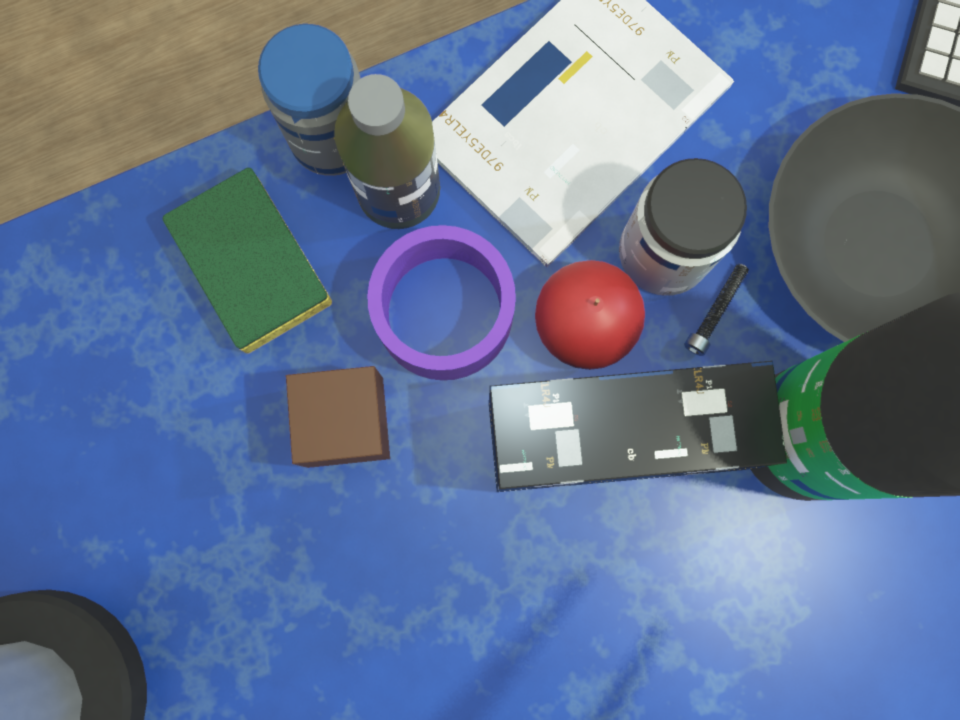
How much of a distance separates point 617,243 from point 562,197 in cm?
4.9

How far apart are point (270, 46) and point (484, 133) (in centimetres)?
16.2

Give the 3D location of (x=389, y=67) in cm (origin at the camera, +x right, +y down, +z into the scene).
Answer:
(-6.4, -20.8, 67.5)

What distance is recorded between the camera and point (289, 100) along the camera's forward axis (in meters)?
0.555

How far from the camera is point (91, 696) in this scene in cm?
57.5

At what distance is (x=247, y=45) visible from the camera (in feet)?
5.294

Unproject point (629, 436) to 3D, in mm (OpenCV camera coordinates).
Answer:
(85, 43, 539)

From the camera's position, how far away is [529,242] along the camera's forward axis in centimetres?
64.5

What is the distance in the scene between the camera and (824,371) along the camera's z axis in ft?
1.604

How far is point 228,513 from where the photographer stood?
24.65 inches

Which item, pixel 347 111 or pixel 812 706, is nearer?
pixel 347 111

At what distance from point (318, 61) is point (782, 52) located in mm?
335

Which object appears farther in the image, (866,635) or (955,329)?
(866,635)

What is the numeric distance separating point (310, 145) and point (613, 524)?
31.4 cm

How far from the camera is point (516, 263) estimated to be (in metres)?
0.653

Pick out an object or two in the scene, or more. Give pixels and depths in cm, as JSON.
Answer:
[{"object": "bowl", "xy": [870, 211], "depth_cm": 65.4}, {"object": "box", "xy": [635, 426], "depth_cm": 54.0}]

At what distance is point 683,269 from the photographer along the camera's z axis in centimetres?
57.4

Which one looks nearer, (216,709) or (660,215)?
(660,215)
